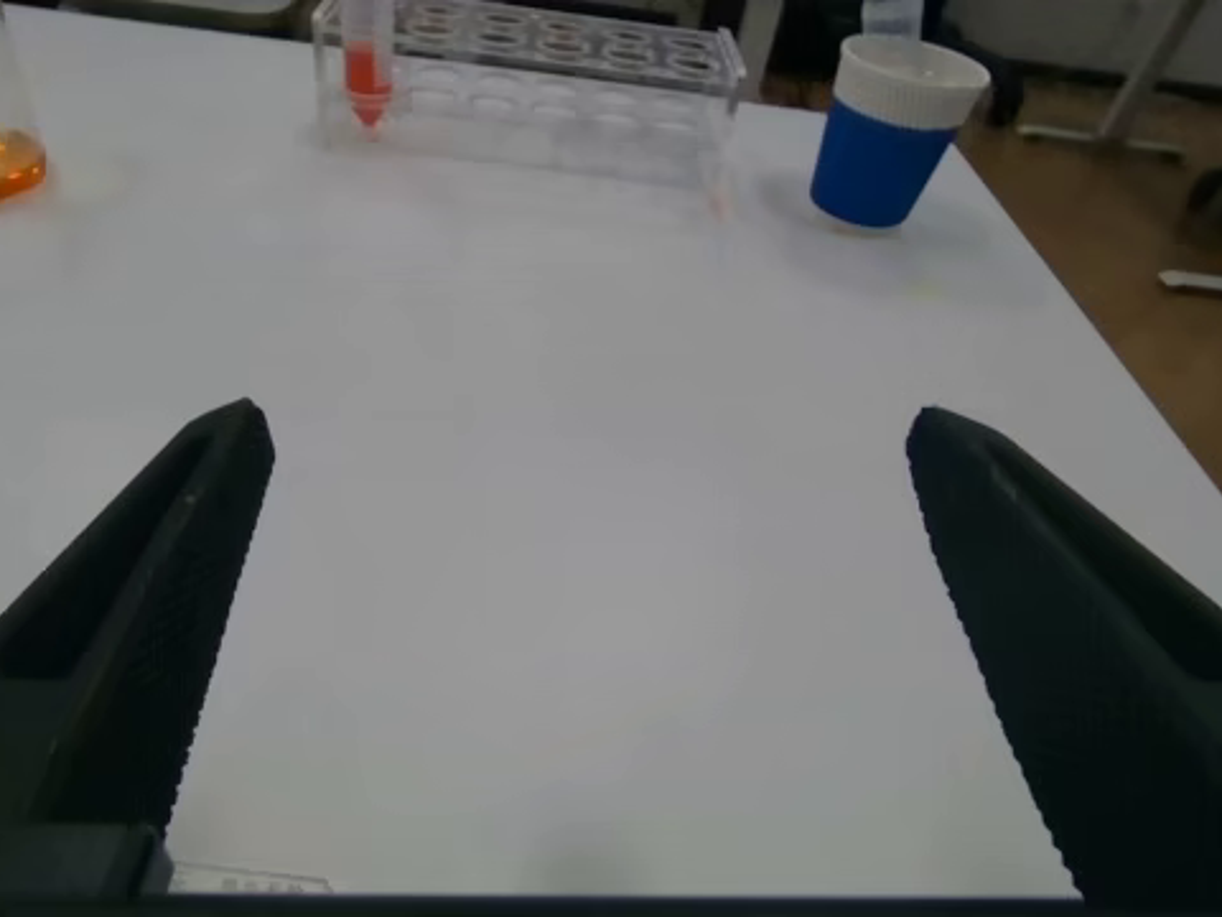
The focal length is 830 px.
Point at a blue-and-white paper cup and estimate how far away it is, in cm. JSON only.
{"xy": [910, 85], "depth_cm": 41.4}
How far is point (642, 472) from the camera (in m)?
0.32
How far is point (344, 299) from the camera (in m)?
0.39
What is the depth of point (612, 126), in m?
0.49
